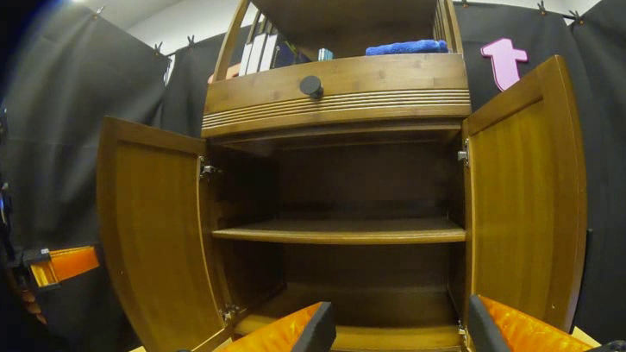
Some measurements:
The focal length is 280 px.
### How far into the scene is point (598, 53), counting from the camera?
56.3 centimeters

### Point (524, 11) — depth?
82.0 centimeters

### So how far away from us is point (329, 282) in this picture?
87.9 centimeters

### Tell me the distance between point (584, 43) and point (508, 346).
143.2 centimeters

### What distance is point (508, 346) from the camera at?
7.0 centimeters

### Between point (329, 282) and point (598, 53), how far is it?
153.5 centimeters

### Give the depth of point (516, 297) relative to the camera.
22.3 centimeters

